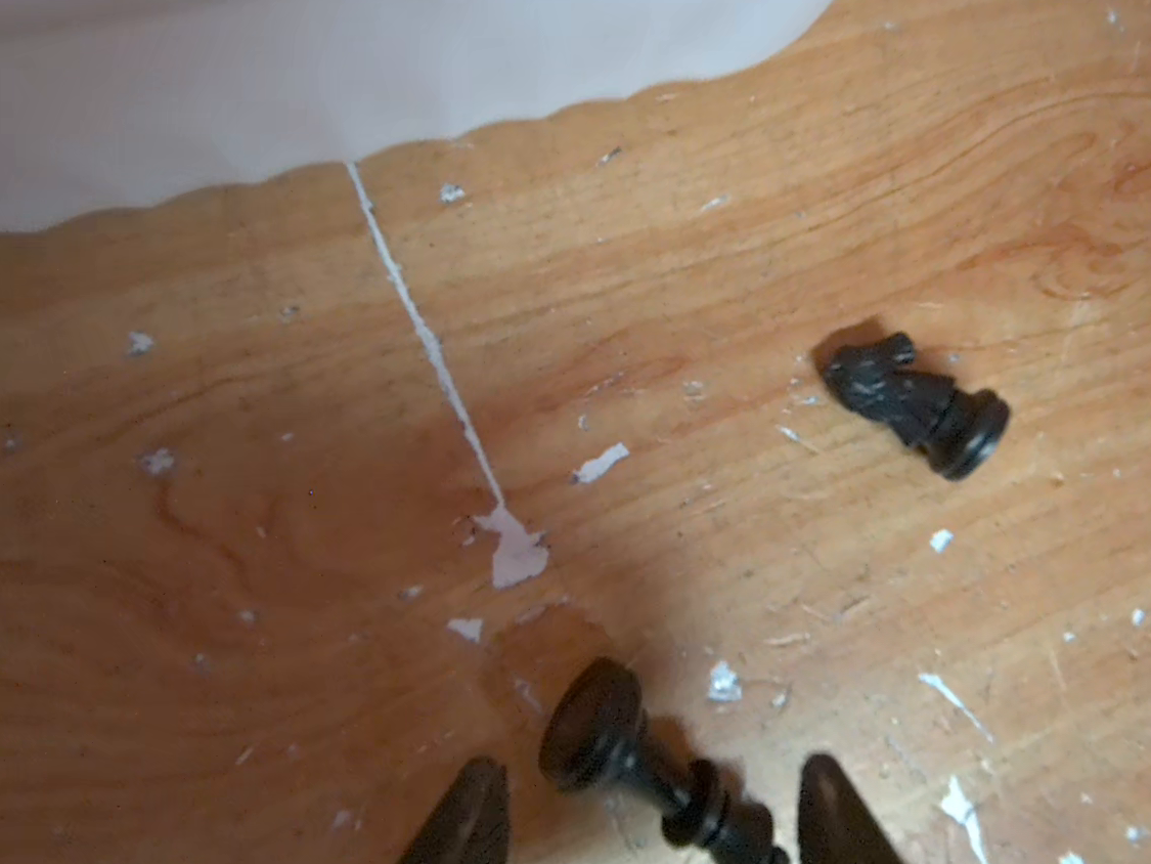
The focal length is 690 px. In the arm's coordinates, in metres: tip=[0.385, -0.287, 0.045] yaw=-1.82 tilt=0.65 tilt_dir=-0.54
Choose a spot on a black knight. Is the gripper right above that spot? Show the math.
Black knight: at (916, 409)
Spot straight below the gripper: (633, 761)
Gap right in the picture ≈ 0.054 m
Gap up in the picture ≈ 0.053 m
Picture right, in the arm's axes = (cos(yaw), sin(yaw)) = (cos(-1.82), sin(-1.82)) = (-0.247, -0.969)
Picture up, in the arm's axes = (-sin(yaw), cos(yaw)) = (0.969, -0.247)
Move = gap right × picture right + gap up × picture up = 0.054 × (-0.247, -0.969) + 0.053 × (0.969, -0.247) = (0.038, -0.065) m
Target = tip + move = (0.385, -0.287) + (0.038, -0.065) = (0.423, -0.352) m
Distance to move = √(0.038² + (-0.065)²) = 0.075 m
Lined up (within 0.02 m)? 0.075 ≥ 0.02, so no
